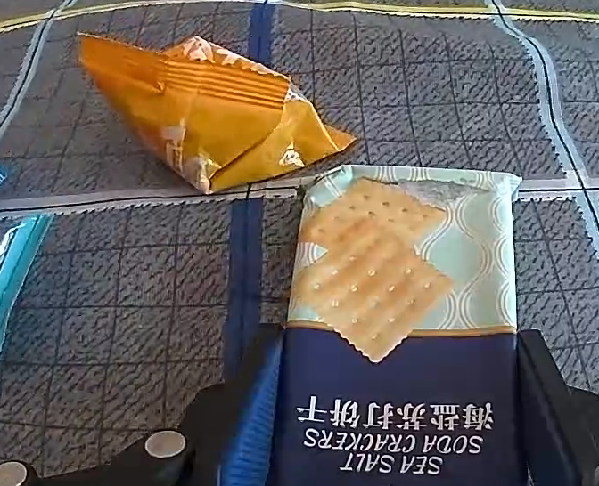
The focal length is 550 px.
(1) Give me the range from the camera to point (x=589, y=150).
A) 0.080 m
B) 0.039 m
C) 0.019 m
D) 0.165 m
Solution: D) 0.165 m
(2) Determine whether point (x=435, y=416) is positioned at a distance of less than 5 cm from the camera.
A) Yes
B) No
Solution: B) No
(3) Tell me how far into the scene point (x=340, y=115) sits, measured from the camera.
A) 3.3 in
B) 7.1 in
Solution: B) 7.1 in
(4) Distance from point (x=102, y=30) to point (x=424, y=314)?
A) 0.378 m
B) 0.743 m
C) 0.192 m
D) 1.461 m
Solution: C) 0.192 m
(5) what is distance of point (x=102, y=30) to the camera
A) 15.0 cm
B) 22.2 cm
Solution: B) 22.2 cm
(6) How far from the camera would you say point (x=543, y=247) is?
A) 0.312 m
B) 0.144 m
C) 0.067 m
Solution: B) 0.144 m
